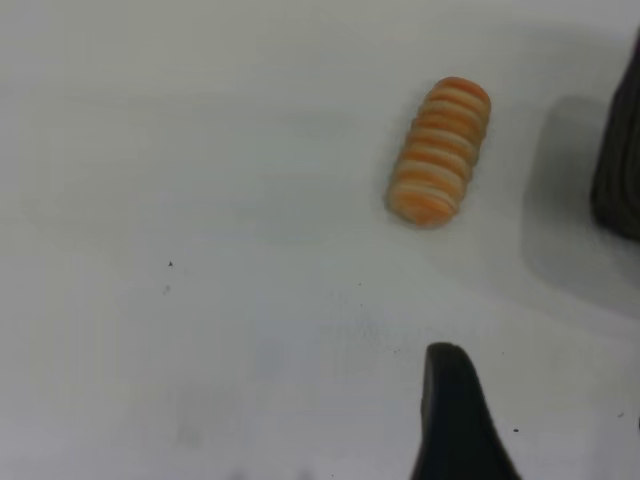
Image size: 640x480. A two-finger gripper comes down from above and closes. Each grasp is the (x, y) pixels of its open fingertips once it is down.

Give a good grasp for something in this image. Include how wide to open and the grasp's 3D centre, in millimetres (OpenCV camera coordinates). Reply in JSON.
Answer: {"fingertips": [[393, 137], [484, 173]], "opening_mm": 86, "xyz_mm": [99, -82, 545]}

